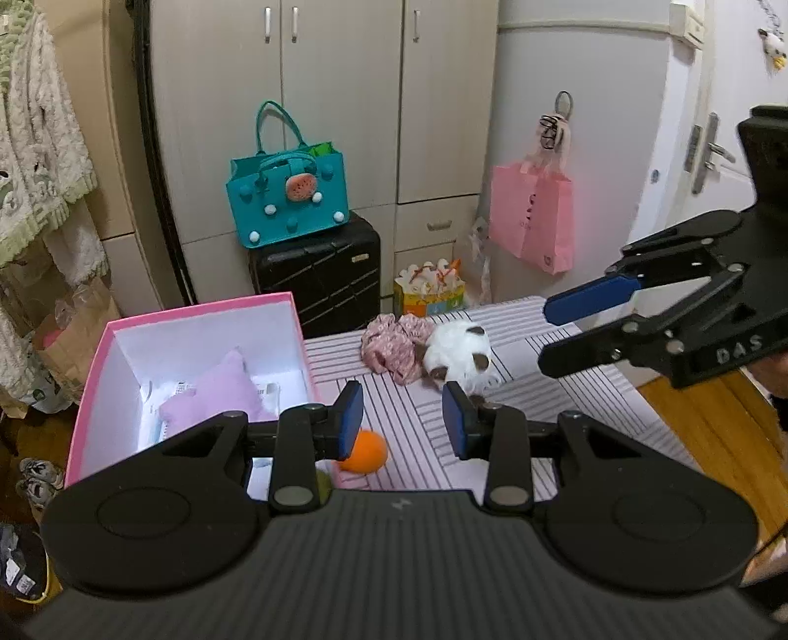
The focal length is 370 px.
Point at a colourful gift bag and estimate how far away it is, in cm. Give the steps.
Location: (429, 293)
Edge pixels: (395, 295), (464, 282)
Size in pixels = sqrt((464 - 395)**2 + (295 - 282)**2) = 70 px
Actual size ~ 26.2 cm
Depth = focal length * actual size / size in pixels = 370 * 26.2 / 70 = 138.5 cm
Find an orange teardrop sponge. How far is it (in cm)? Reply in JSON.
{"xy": [367, 451], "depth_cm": 30.4}
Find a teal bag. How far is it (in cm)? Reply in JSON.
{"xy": [288, 202], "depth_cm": 86.2}
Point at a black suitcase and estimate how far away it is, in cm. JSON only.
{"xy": [320, 281], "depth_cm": 97.1}
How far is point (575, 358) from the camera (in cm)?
15.7
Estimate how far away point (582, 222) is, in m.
0.885
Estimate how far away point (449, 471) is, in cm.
32.2
